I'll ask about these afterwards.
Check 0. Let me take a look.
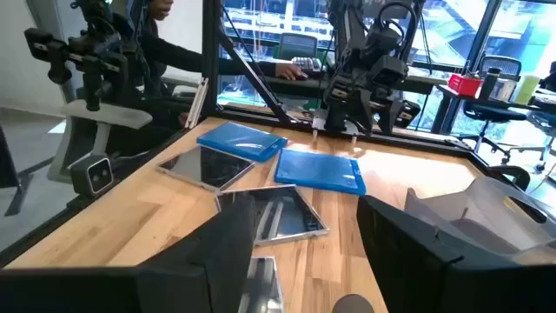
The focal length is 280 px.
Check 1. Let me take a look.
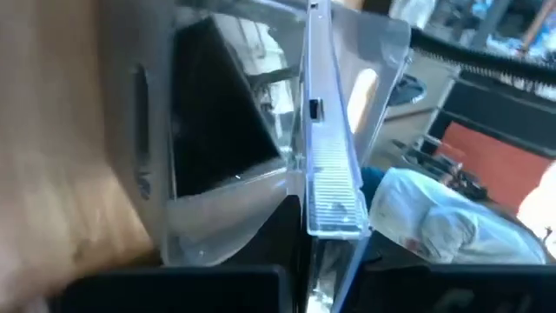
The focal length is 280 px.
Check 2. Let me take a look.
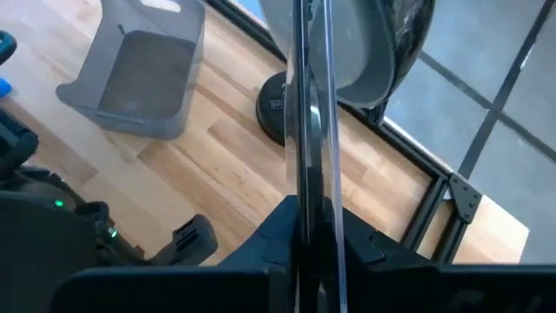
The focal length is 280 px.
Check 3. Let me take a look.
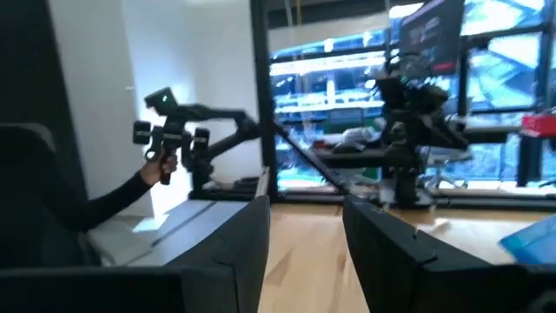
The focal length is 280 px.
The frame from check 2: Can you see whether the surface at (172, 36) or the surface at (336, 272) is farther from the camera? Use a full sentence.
Seen from the camera, of the surface at (172, 36) and the surface at (336, 272) the further one is the surface at (172, 36).
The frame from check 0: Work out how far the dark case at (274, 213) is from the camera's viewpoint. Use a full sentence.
The dark case at (274, 213) appears at a camera distance of 427 millimetres.
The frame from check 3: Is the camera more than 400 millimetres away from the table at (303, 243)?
Yep.
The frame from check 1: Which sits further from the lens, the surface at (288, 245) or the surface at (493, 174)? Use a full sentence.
Of the surface at (493, 174) and the surface at (288, 245), the one sitting further away is the surface at (493, 174).
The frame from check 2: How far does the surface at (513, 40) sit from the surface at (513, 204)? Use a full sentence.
The surface at (513, 40) lies at a distance from the surface at (513, 204) of about 1209 millimetres.
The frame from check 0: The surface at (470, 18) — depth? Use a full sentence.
The surface at (470, 18) is at a depth of 2758 millimetres.
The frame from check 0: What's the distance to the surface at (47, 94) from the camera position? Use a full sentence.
The distance between the camera and the surface at (47, 94) comes out to 2435 millimetres.
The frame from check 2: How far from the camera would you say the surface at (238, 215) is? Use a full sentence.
The surface at (238, 215) is at a depth of 387 millimetres.
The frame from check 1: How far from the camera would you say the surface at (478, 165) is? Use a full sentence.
Looking through the camera, the surface at (478, 165) is about 2475 millimetres away.
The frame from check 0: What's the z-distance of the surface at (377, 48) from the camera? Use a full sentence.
The surface at (377, 48) sits 541 millimetres from the camera.
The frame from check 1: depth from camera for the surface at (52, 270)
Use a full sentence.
The z-distance from the camera to the surface at (52, 270) is 167 millimetres.
